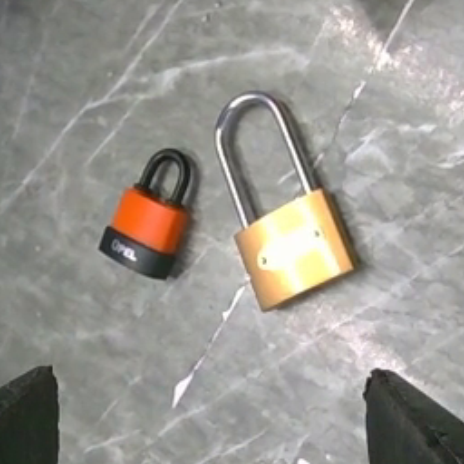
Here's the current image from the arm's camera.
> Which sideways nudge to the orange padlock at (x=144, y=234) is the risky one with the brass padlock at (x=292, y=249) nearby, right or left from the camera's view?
right
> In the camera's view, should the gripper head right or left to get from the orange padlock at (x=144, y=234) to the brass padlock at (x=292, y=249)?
right
